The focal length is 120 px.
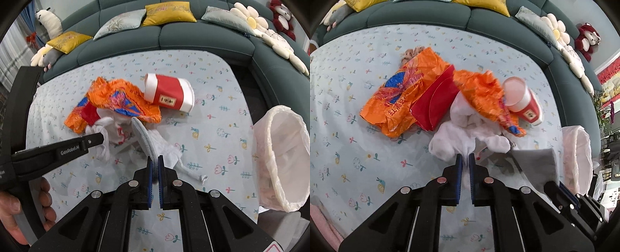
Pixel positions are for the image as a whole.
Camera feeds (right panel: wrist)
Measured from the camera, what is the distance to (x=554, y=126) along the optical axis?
24.5 centimetres

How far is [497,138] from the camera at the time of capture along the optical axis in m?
0.109

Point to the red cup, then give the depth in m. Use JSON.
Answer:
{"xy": [525, 102], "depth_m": 0.158}

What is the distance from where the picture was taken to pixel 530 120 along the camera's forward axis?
0.611 feet

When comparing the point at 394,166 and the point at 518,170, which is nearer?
the point at 394,166

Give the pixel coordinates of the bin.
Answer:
[577, 154]

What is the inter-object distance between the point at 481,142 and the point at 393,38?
0.324 meters

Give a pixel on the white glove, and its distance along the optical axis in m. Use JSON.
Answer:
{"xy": [465, 132], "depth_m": 0.128}

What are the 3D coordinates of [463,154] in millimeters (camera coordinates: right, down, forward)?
(-2, 30, 123)

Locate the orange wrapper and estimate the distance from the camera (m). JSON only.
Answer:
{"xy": [403, 97], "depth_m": 0.147}

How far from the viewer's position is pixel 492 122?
123 mm

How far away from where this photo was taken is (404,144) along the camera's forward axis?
146 millimetres

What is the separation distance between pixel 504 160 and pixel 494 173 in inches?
1.09

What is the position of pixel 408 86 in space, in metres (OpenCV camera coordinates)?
(-0.086, -0.060, 0.160)

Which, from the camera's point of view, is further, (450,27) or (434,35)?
(450,27)

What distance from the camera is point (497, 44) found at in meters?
0.294

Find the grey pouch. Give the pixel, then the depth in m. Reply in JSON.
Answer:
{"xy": [536, 166], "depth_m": 0.121}

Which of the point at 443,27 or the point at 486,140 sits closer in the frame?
the point at 486,140

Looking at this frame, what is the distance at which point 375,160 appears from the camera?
0.125m

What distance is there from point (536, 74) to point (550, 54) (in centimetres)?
68.5

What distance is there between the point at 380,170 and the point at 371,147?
1.44 inches

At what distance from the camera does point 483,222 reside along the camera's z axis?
0.444 ft
